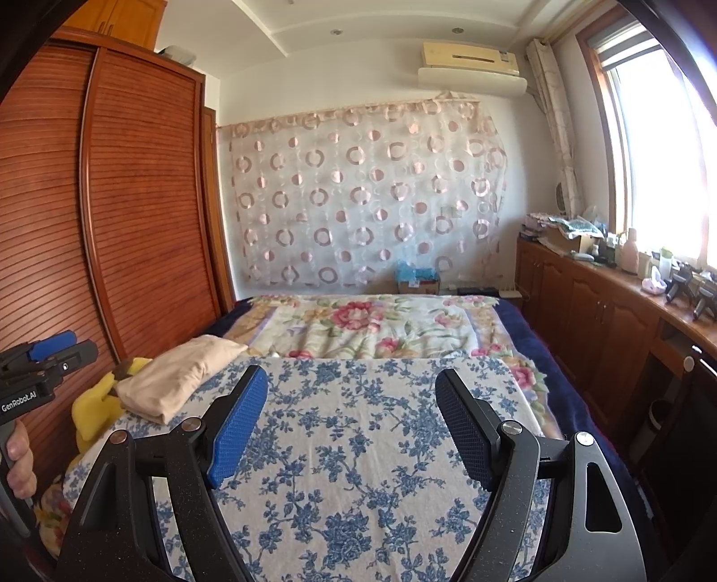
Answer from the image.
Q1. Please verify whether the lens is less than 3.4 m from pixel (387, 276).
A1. yes

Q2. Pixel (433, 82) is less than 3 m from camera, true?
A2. yes

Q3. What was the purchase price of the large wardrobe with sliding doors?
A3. The purchase price of the wardrobe cannot be determined from the photo.

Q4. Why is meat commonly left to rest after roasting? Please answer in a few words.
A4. To help it retain its juices

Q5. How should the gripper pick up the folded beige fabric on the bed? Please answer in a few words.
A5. Pinch a folded edge gently

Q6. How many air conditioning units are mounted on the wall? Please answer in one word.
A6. One

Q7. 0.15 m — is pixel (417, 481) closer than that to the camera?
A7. no

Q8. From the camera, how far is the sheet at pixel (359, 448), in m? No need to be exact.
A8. ~0.3 m

